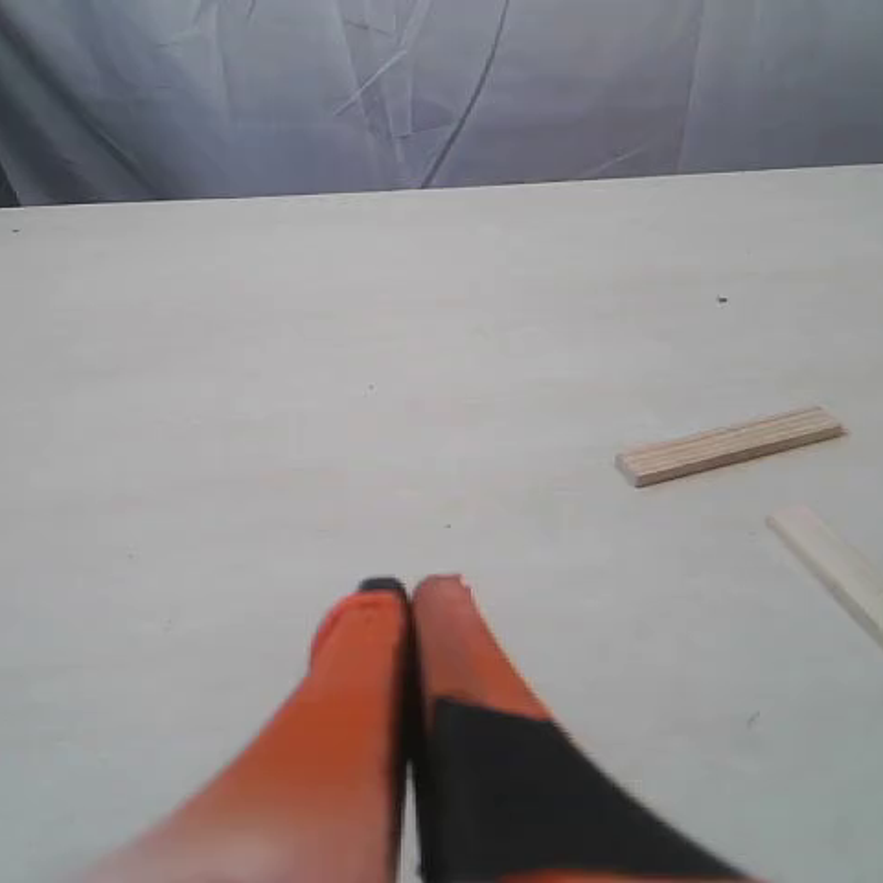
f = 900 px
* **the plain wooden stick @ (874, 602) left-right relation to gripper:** Right
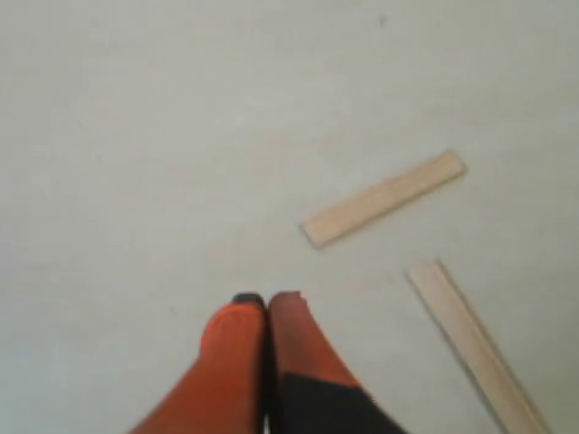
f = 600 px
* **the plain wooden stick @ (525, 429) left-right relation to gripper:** Right
